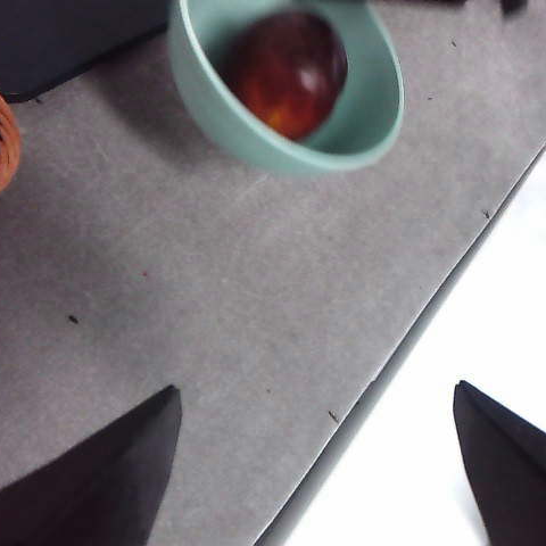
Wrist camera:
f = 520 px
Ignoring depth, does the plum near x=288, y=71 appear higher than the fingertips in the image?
Yes.

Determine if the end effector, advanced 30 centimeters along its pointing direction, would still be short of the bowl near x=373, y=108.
No.

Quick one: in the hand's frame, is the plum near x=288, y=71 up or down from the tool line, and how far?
Up 7.5 centimeters.

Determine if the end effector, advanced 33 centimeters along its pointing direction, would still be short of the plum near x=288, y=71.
No.

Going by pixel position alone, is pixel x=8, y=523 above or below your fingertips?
Below.

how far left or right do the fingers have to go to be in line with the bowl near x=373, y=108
Right 3.1 centimeters.

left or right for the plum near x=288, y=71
Left.

